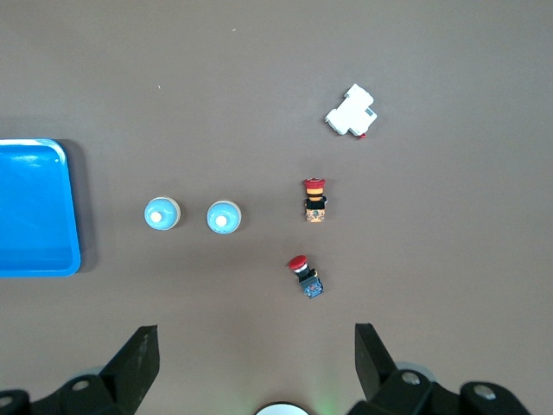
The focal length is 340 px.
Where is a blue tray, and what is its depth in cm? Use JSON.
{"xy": [39, 242], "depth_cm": 66.4}
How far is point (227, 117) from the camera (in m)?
0.611
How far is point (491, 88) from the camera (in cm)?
58.5
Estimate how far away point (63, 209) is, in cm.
65.1
